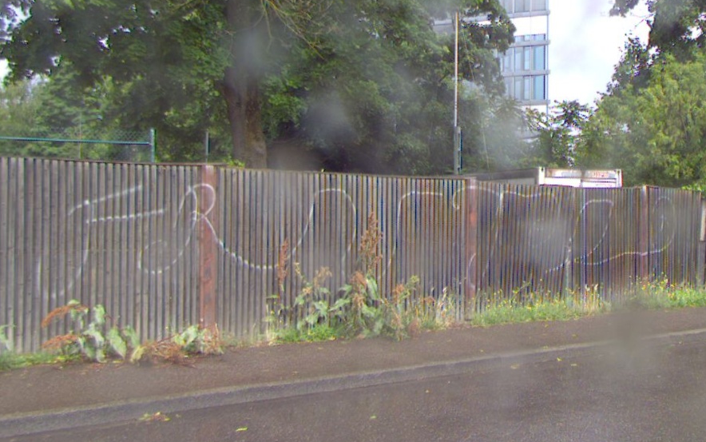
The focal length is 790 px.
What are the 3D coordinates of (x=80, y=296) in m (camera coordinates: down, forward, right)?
(0.79, 8.89, -2.93)

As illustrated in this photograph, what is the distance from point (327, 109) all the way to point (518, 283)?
21563 millimetres

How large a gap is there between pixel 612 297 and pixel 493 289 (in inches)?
99.0

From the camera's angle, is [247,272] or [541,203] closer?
[247,272]

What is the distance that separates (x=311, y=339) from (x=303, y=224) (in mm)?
1404

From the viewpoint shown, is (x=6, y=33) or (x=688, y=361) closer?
(x=688, y=361)

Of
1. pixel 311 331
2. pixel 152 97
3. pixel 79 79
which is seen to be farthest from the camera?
pixel 152 97

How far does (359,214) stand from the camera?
10697mm

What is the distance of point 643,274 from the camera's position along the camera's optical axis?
1361cm

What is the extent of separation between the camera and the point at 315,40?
709 inches

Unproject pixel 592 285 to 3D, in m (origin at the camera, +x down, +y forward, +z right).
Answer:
(1.05, 12.91, 4.04)

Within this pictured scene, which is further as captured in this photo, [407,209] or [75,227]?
[407,209]

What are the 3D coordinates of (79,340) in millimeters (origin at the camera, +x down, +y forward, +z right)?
(1174, 8436, -2783)

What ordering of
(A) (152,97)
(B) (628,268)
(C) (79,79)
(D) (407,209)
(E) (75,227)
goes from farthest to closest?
(A) (152,97)
(C) (79,79)
(B) (628,268)
(D) (407,209)
(E) (75,227)

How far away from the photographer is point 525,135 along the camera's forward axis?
35.8 m

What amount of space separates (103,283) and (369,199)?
3555mm

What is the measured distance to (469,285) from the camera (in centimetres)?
1161

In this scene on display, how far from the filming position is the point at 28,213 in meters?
8.68

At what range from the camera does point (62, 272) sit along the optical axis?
8.81 m

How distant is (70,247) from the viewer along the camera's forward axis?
886 centimetres

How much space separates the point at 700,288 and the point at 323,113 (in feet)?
61.9

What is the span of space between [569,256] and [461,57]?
18555 millimetres

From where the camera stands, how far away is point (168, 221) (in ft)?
30.8
